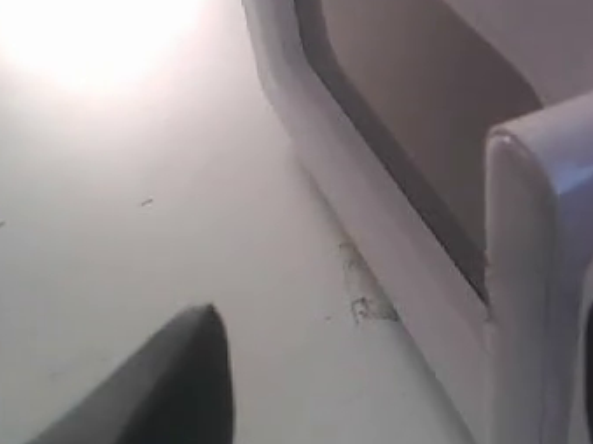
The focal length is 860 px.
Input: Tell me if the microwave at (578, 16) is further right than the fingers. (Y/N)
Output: Y.
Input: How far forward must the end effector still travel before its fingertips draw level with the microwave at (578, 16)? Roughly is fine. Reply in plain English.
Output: Measured along the approach axis, the fingertips are short of the microwave at (578, 16) by 5 cm.
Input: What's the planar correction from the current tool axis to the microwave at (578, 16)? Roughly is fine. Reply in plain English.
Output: To line the gripper up with the microwave at (578, 16) in its own frame, it should move 3 cm right and 4 cm up.
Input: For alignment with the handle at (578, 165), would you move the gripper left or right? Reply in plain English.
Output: Aligning the TCP with the handle at (578, 165) requires a shift to the right.
